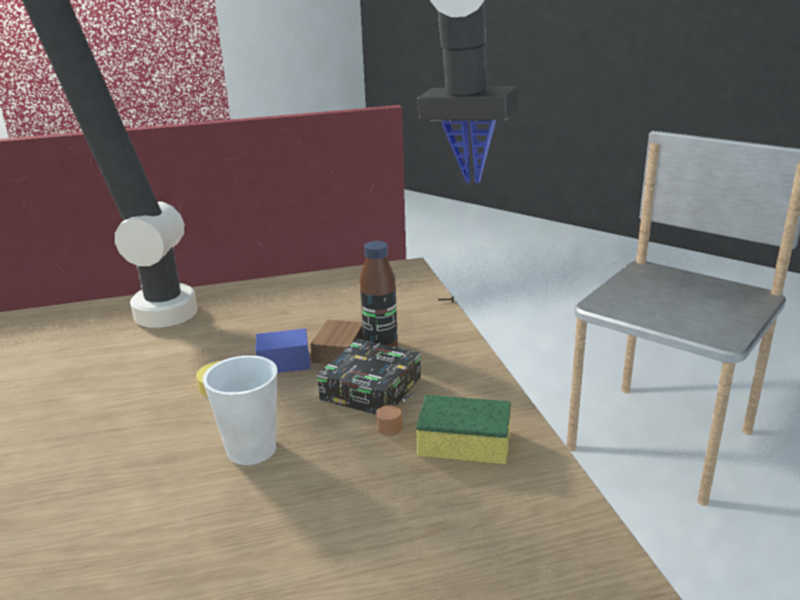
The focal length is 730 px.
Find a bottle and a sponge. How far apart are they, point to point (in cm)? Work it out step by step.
Bottle: pixel (378, 296), depth: about 95.3 cm
Sponge: pixel (464, 429), depth: about 76.7 cm
Gap in the image plane: about 16.9 cm
Depth gap = 95.3 - 76.7 = 18.6 cm
Total distance = sqrt(gap in the image plane^2 + depth gap^2) = sqrt(16.9^2 + 18.6^2) = 25.1 cm
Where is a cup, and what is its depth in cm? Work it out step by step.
Position in the image: (245, 409)
Edge pixels: (239, 356), (239, 463)
Apparent size = 463 - 356 = 107 px
Real size: about 11.5 cm
Depth = focal length * real size / apparent size = 730 * 11.5 / 107 = 78.5 cm
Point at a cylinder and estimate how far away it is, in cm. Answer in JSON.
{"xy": [389, 420], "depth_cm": 81.8}
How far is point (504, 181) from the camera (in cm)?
397.7
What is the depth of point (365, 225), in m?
1.418
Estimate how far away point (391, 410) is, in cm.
83.4
